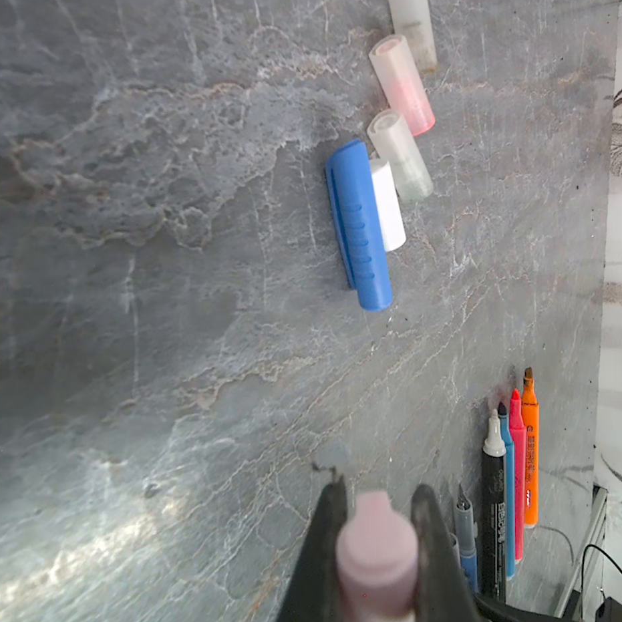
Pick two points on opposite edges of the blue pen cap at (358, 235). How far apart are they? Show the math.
Real span ≈ 5.7 cm
Opposite edges: (343, 145), (372, 311)
Apparent span = √((372 - 343)² + (311 - 145)²) = 169 px
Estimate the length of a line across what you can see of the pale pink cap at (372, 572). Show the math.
Real span ≈ 1.2 cm
Opposite edges: (337, 572), (416, 572)
Apparent span = 416 - 337 = 79 px
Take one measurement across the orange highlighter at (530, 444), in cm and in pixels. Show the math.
Real span ≈ 11.8 cm
Opposite edges: (530, 367), (530, 527)
Apparent span = 527 - 367 = 160 px
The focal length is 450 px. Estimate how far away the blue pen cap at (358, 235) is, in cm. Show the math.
Distance = focal length · real span / apparent span = 450 · 5.7 / 169 = 15.2 cm
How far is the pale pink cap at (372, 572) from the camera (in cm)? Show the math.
Distance = focal length · real span / apparent span = 450 · 1.2 / 79 = 6.8 cm
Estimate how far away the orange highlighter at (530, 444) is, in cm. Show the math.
Distance = focal length · real span / apparent span = 450 · 11.8 / 160 = 33.2 cm
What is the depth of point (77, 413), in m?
0.099
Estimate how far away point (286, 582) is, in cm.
15.4
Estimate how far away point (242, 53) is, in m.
0.127
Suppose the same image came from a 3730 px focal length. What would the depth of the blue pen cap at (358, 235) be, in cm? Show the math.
Distance = focal length · real span / apparent span = 3730 · 5.7 / 169 = 125.8 cm
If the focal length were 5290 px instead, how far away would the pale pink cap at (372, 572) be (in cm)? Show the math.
Distance = focal length · real span / apparent span = 5290 · 1.2 / 79 = 80.4 cm
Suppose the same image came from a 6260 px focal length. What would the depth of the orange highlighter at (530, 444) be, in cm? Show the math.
Distance = focal length · real span / apparent span = 6260 · 11.8 / 160 = 461.7 cm
